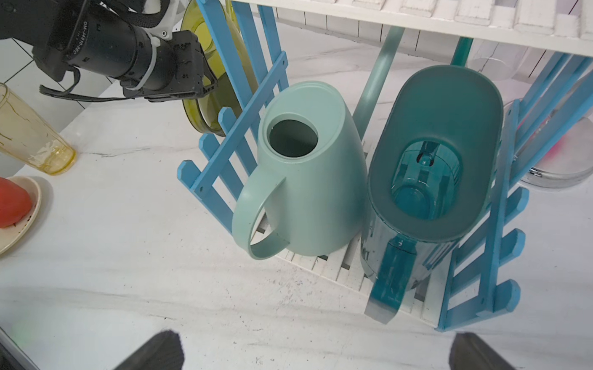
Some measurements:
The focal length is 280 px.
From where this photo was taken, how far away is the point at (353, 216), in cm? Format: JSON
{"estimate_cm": 32.5}
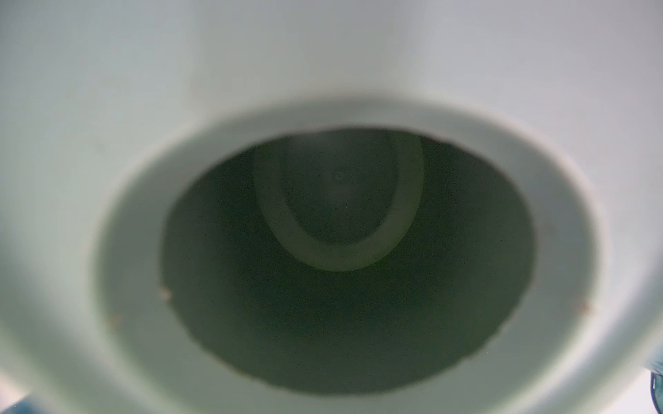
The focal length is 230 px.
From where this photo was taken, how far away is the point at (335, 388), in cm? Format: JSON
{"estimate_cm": 5.4}
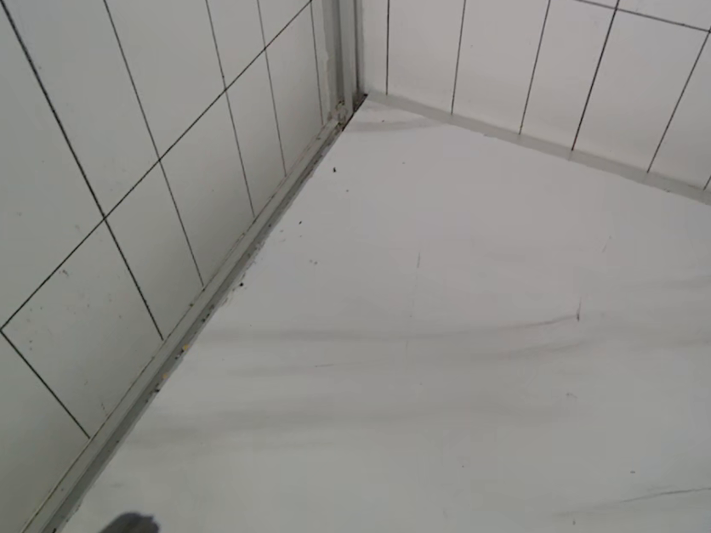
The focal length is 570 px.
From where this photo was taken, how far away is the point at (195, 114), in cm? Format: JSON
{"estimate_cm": 43.6}
